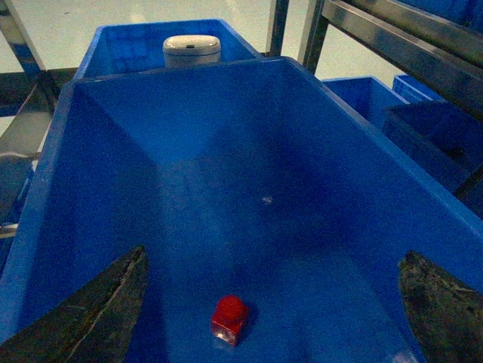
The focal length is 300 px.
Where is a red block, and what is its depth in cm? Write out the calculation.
Pixel: (228, 318)
Opposite edges: (214, 312), (244, 326)
Size in pixels = sqrt((244 - 214)**2 + (326 - 312)**2) = 33 px
Physical size ~ 3.4 cm
Depth = focal length * physical size / size in pixels = 300 * 3.4 / 33 = 30.9 cm
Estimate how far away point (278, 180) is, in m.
0.527
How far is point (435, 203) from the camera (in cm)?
25.8
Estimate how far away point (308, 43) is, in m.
0.882
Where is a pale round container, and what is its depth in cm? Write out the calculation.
Pixel: (192, 51)
Opposite edges: (163, 52), (220, 47)
Size in pixels = sqrt((220 - 163)**2 + (52 - 47)**2) = 57 px
Physical size ~ 13.4 cm
Depth = focal length * physical size / size in pixels = 300 * 13.4 / 57 = 70.5 cm
